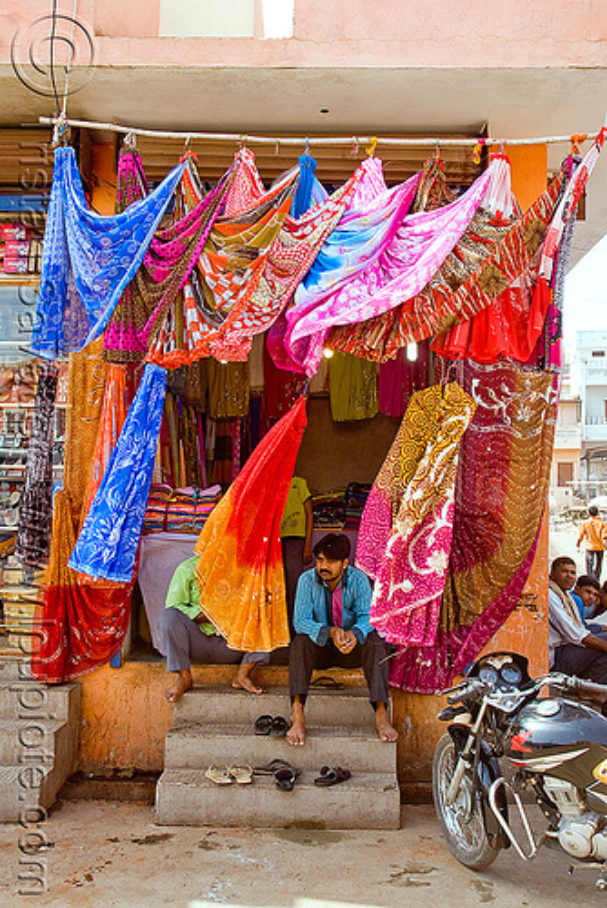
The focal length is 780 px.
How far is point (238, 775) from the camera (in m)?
4.219
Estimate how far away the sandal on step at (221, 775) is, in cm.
420.9
